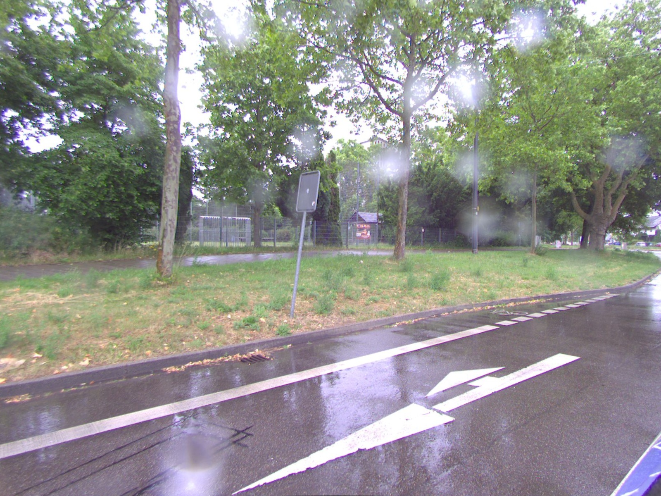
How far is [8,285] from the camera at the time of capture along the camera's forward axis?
7311mm

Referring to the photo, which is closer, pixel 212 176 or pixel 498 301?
pixel 498 301

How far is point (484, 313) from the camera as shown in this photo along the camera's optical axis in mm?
8648

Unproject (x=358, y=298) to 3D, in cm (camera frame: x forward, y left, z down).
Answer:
(873, -61, 103)

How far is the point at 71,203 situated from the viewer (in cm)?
1344

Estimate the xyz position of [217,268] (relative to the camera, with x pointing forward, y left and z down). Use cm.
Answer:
(1090, 298, 52)

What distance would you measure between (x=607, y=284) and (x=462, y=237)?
22812 millimetres

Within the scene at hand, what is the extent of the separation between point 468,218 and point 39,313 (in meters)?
29.3

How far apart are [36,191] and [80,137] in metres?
2.31

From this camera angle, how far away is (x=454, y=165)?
28.5 metres

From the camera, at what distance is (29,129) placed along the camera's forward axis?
14901 mm

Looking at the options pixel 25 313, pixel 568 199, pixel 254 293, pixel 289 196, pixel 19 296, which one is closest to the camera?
pixel 25 313

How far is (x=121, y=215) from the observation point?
48.5ft

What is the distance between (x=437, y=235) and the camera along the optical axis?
2970 centimetres

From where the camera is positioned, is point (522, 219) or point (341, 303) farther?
point (522, 219)

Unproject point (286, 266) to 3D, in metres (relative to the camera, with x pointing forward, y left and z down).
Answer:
(11.52, 1.22, 0.50)

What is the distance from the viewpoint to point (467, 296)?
1001 cm

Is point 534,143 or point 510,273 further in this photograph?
point 534,143

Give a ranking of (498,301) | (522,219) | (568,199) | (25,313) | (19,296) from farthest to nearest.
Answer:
(522,219) > (568,199) > (498,301) > (19,296) > (25,313)

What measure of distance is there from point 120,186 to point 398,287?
1002cm

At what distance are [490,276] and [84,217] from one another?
13522 millimetres

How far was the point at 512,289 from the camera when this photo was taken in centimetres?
1138

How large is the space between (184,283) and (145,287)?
32.2 inches
